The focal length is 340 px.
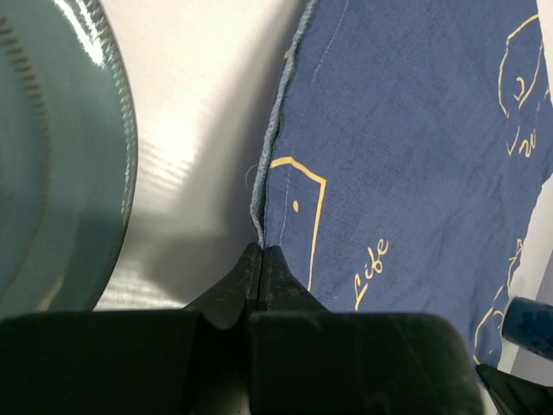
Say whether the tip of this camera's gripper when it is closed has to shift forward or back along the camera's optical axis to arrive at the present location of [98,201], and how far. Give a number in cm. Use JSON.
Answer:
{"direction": "back", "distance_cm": 2.8}

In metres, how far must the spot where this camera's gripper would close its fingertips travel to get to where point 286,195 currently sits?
0.042

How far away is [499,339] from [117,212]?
618 millimetres

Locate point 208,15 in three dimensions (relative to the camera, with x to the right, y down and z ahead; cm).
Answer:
(-3.1, -8.7, 14.8)

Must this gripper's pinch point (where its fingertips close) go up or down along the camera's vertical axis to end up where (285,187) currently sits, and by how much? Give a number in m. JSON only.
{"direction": "up", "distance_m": 0.030}

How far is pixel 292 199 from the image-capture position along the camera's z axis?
188mm

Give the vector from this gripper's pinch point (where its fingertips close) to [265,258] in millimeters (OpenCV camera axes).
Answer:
(1, 0, -26)

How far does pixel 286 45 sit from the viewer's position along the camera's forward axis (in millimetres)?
176

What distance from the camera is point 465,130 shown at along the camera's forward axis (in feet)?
1.025

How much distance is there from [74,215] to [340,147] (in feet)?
0.501

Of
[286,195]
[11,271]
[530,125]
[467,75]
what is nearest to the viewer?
[11,271]

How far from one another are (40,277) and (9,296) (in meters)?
0.010

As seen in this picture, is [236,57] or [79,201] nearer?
[79,201]

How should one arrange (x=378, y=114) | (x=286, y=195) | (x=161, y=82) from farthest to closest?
(x=378, y=114)
(x=286, y=195)
(x=161, y=82)

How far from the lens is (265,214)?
16.6 cm

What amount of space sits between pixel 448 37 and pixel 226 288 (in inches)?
10.82

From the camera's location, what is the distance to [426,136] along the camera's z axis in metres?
0.273

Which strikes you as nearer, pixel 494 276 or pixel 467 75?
pixel 467 75

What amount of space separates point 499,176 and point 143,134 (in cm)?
40.4

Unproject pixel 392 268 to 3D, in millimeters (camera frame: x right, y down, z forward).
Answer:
(94, 46, 279)

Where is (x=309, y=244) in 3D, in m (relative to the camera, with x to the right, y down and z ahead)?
(0.019, 0.020, 0.209)

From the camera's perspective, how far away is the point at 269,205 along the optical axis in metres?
0.168

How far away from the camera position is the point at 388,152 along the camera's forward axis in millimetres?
245

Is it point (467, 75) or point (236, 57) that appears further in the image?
point (467, 75)

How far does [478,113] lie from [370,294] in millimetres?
209

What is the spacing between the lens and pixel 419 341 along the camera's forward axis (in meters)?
0.032

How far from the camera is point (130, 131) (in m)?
0.125
